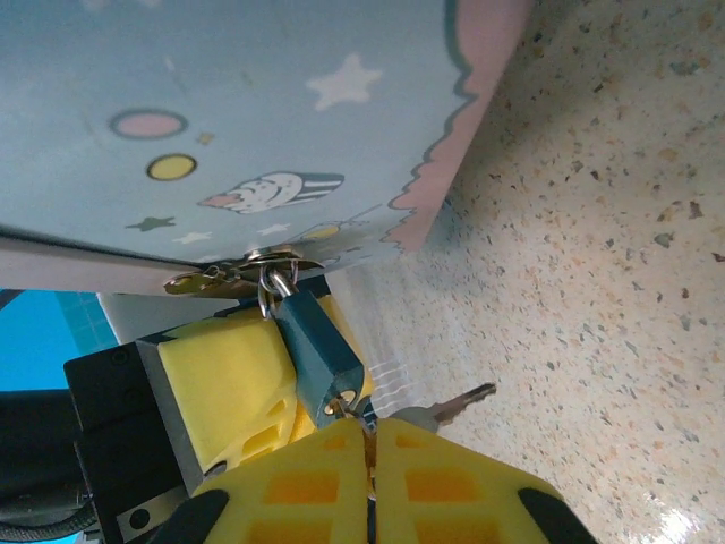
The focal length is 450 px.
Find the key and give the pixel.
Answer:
(459, 401)

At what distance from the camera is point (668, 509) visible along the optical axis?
11.8 centimetres

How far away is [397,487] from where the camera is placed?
0.065 meters

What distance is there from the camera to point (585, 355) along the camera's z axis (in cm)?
13.0

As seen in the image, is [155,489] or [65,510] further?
[65,510]

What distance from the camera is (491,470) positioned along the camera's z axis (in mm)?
69

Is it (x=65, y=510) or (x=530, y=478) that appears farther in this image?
(x=65, y=510)

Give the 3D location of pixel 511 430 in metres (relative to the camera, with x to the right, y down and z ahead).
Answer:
(0.068, 0.071, 0.203)

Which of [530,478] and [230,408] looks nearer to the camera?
[530,478]

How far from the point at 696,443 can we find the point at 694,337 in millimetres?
29

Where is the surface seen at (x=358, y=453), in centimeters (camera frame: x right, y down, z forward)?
(-0.1, 3.0, 7.4)

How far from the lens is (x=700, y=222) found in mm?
82

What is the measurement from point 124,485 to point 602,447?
156 mm

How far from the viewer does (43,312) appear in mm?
695

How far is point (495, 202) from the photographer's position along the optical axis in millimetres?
147

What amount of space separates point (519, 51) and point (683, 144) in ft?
0.161

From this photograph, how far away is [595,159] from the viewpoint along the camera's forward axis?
0.100 metres

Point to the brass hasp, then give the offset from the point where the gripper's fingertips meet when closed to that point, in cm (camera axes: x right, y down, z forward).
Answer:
(228,278), offset (-3.5, -3.4, 1.5)

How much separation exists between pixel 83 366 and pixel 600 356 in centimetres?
16.9
